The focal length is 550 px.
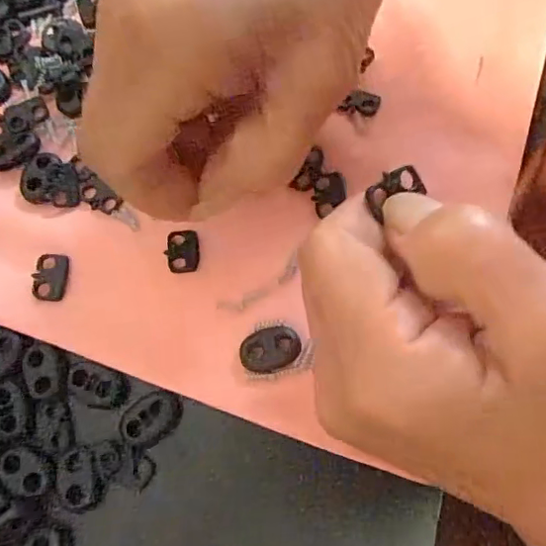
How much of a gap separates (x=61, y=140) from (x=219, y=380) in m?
0.122

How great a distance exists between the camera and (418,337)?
5.03 inches

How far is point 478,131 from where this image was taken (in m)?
0.217

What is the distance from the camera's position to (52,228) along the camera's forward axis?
0.721 ft

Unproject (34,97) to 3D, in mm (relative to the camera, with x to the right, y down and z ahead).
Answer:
(-102, -75, 236)

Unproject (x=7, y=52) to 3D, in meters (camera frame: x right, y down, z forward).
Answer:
(-0.114, -0.094, 0.236)

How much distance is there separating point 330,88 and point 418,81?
9.0cm

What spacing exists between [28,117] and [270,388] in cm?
15.4

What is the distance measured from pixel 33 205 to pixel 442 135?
16.6 cm

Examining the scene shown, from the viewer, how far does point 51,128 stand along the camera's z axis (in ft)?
0.767

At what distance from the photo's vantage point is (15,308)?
21.0cm

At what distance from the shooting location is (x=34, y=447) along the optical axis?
7.77 inches

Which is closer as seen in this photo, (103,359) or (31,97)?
(103,359)

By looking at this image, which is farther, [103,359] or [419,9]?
[419,9]

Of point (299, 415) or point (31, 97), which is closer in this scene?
point (299, 415)

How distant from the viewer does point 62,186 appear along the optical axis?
0.735 feet

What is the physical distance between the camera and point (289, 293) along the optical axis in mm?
208

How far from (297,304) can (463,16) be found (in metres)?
0.142

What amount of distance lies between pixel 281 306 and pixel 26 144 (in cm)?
12.6

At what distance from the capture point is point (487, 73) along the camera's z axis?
22.6cm

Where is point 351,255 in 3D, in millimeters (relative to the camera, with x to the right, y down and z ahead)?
(20, -4, 138)
